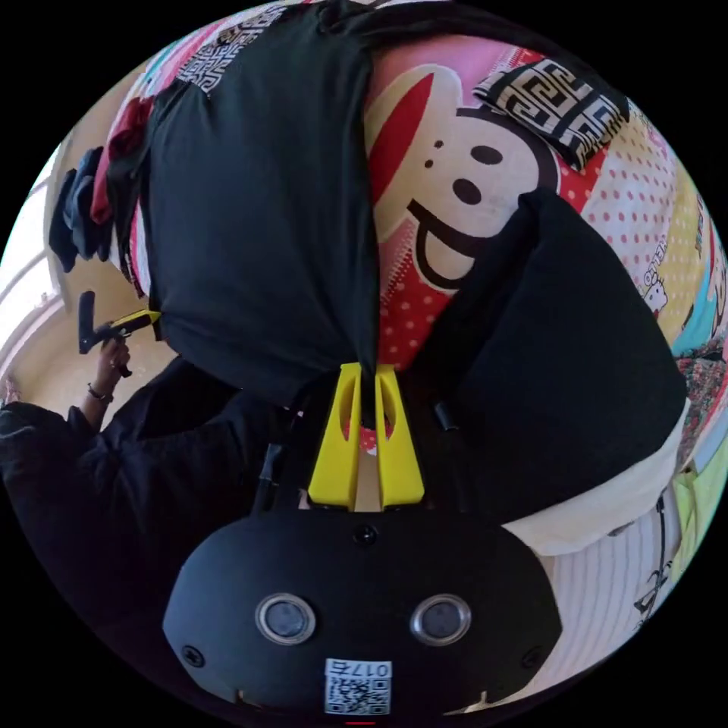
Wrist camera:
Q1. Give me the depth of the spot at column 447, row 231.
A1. 0.129 metres

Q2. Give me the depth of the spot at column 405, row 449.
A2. 0.072 metres

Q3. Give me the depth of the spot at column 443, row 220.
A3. 0.125 metres

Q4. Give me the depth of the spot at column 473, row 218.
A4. 0.116 metres

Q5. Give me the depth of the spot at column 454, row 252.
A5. 0.135 metres

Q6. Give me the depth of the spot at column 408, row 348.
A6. 0.190 metres

